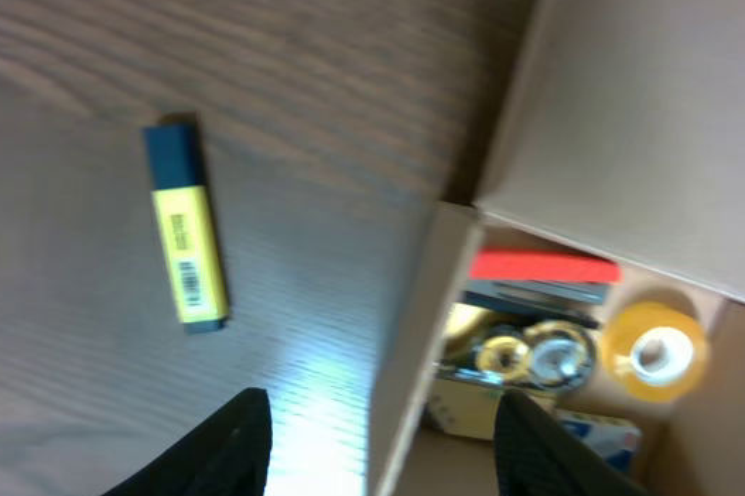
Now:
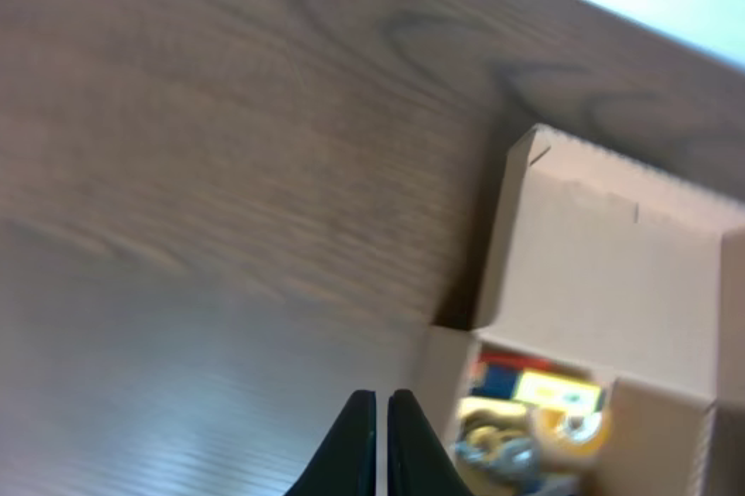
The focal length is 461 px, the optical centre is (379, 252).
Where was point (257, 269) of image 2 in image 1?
[183, 108]
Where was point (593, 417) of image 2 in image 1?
[680, 351]
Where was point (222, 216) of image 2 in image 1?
[127, 27]
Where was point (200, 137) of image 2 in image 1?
out of view
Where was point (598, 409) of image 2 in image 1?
[689, 339]
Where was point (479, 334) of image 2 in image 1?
[486, 212]
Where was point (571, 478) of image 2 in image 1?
[632, 429]
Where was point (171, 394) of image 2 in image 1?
[84, 277]
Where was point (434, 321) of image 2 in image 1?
[444, 195]
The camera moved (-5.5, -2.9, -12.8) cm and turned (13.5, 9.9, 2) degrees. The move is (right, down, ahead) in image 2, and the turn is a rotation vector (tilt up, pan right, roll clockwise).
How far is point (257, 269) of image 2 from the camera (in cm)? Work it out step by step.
Match in image 1: (183, 108)
Lens distortion: small
With the camera's turn undone = (183, 108) rotated by (-13.5, -9.9, -2) degrees = (88, 222)
Shift in x = 88 − 257 = -169 px
Pixels from centre = 88 − 379 = -291 px
Depth = (focal length × move right − pixels from centre × move ahead) / shift = (461 × (-5.5) − (-291) × (-12.8)) / (-169) = (-2535.5 − 3724.8) / (-169) = -6260.3 / (-169) = 37.0 cm
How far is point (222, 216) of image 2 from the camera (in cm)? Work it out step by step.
Match in image 1: (127, 27)
Lens distortion: small
With the camera's turn undone = (127, 27) rotated by (-13.5, -9.9, -2) degrees = (33, 143)
Shift in x = 33 − 222 = -189 px
Pixels from centre = 33 − 379 = -346 px
Depth = (focal length × move right − pixels from centre × move ahead) / shift = (461 × (-5.5) − (-346) × (-12.8)) / (-189) = (-2535.5 − 4428.8) / (-189) = -6964.3 / (-189) = 36.8 cm
